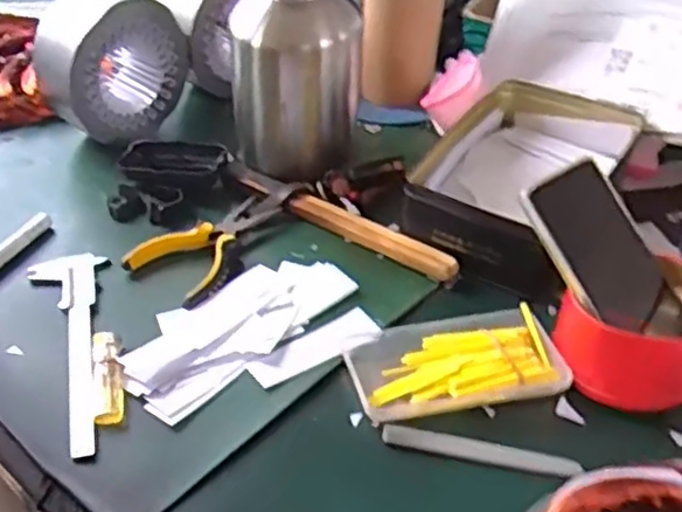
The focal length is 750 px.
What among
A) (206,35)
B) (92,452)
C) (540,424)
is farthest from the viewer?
(206,35)

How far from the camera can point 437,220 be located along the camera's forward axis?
672mm

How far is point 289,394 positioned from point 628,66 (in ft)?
1.538

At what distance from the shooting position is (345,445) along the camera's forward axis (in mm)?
533

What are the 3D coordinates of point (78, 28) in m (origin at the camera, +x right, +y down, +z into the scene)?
(-0.278, -0.238, 0.789)

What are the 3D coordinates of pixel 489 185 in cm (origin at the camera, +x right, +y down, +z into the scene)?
(13.5, -6.3, 75.0)

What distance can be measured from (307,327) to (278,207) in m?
0.155

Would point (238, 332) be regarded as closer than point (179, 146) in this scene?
Yes

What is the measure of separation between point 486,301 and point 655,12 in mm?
333

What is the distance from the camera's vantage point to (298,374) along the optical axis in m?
0.571

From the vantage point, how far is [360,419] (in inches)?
21.45

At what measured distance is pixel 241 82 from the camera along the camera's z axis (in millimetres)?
744

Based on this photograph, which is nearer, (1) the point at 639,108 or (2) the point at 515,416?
(2) the point at 515,416

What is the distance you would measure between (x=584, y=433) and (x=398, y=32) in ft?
1.589

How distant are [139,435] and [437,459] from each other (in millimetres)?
216

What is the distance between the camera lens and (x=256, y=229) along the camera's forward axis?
706mm

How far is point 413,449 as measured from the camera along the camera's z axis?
53.7 cm

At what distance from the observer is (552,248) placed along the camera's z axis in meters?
0.567

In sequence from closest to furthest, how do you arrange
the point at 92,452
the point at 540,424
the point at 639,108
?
the point at 92,452 → the point at 540,424 → the point at 639,108

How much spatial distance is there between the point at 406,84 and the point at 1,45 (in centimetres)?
51.8

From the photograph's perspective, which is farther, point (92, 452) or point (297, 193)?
point (297, 193)

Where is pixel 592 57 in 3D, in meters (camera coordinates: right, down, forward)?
(0.236, -0.186, 0.803)

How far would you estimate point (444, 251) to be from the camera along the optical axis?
66.7 cm
